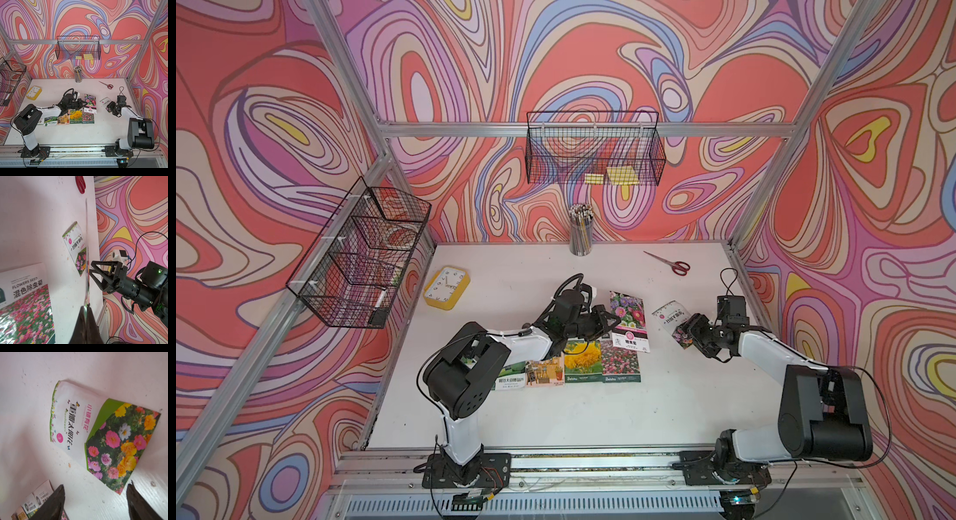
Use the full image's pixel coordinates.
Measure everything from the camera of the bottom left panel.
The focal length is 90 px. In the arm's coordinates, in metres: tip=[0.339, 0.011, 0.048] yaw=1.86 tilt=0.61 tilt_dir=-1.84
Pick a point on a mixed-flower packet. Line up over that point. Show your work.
Mixed-flower packet: pixel (104, 439)
Spot straight below the gripper: (111, 471)
Offset right in the image ≈ -0.009 m
Offset up in the image ≈ 0.041 m
Image right, in the arm's axes = (cos(yaw), sin(yaw)) = (cos(1.86), sin(1.86)) = (-0.285, 0.958)
Image up, in the arm's axes = (-sin(yaw), cos(yaw)) = (-0.958, -0.285)
Move = offset right × image right + offset up × image up = -0.009 × (-0.285, 0.958) + 0.041 × (-0.958, -0.285) = (-0.037, -0.020) m
Target = tip + move = (0.339, 0.011) + (-0.037, -0.020) = (0.302, -0.009) m
Distance to move = √((-0.037)² + (-0.020)²) = 0.042 m
Lined up to begin with (within 0.02 m)? 0.042 ≥ 0.02, so no
